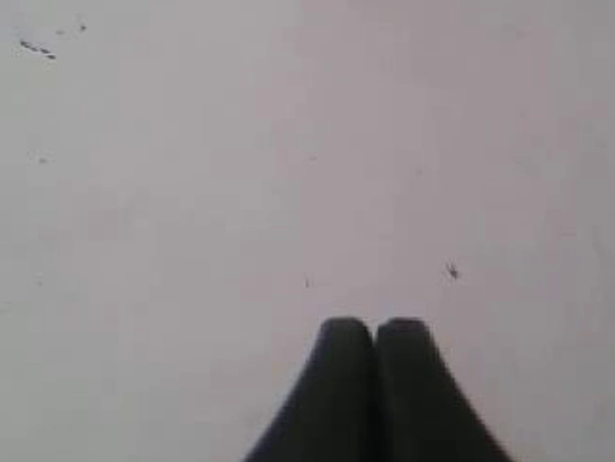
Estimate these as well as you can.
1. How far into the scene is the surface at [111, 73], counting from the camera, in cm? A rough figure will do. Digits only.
29
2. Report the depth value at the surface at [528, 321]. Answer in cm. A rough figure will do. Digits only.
25
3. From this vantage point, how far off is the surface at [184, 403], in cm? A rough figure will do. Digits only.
23
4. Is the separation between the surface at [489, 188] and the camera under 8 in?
No.
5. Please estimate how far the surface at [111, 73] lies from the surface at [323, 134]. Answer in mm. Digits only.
69
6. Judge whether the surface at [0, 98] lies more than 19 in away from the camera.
No.
